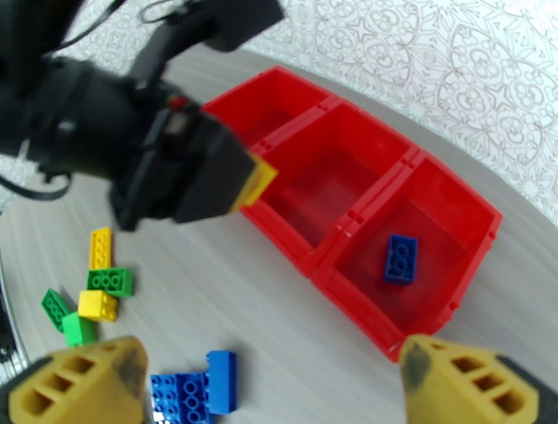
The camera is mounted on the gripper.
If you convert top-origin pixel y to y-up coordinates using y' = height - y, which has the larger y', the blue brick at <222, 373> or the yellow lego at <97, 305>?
The yellow lego.
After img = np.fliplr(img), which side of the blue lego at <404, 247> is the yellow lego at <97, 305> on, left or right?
Right.
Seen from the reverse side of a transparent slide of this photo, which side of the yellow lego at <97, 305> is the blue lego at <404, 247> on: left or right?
Left.
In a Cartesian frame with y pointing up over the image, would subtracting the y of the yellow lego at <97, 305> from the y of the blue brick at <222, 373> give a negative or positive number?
Negative.
